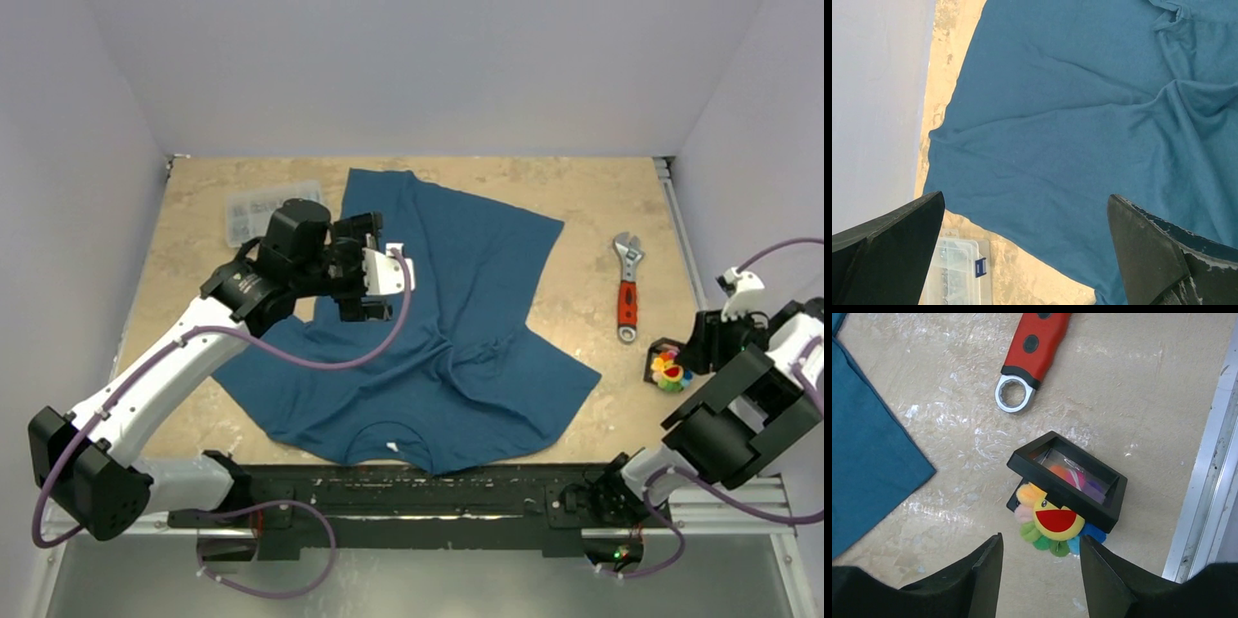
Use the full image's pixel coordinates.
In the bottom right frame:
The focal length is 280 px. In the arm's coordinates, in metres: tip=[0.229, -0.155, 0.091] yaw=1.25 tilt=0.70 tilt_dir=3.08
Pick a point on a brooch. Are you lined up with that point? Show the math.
Brooch: pixel (1055, 525)
Going straight down, the gripper lands at: (1057, 513)
Error right in the image ≈ -0.001 m
Error up in the image ≈ -0.010 m
Image right, in the arm's axes = (cos(yaw), sin(yaw)) = (cos(1.25), sin(1.25)) = (0.315, 0.949)
Image up, in the arm's axes = (-sin(yaw), cos(yaw)) = (-0.949, 0.315)
Move = error right × image right + error up × image up = -0.001 × (0.315, 0.949) + (-0.010) × (-0.949, 0.315) = (0.009, -0.004) m
Target = tip + move = (0.229, -0.155) + (0.009, -0.004) = (0.238, -0.159) m
Length of the move = √(0.009² + (-0.004)²) = 0.010 m
Lined up (within 0.02 m)? 0.010 < 0.02, so yes
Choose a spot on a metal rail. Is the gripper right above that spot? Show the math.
Metal rail: pixel (1225, 440)
Going straight down, the gripper lands at: (1057, 513)
Error right in the image ≈ 0.127 m
Error up in the image ≈ 0.054 m
Image right, in the arm's axes = (cos(yaw), sin(yaw)) = (cos(1.25), sin(1.25)) = (0.315, 0.949)
Image up, in the arm's axes = (-sin(yaw), cos(yaw)) = (-0.949, 0.315)
Move = error right × image right + error up × image up = 0.127 × (0.315, 0.949) + 0.054 × (-0.949, 0.315) = (-0.011, 0.138) m
Target = tip + move = (0.229, -0.155) + (-0.011, 0.138) = (0.218, -0.017) m
Length of the move = √((-0.011)² + 0.138²) = 0.138 m
Lined up (within 0.02 m)? 0.138 ≥ 0.02, so no
